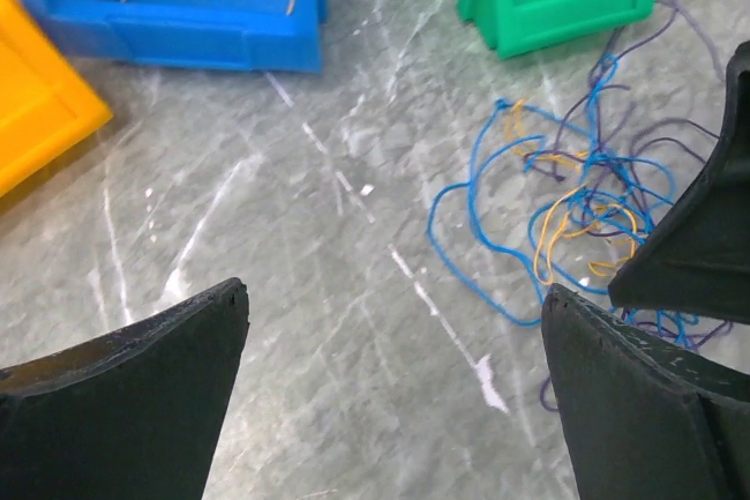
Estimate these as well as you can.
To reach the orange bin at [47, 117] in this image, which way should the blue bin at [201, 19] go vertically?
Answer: down
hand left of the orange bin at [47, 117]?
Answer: no
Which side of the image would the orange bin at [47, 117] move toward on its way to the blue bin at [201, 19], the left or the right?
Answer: right
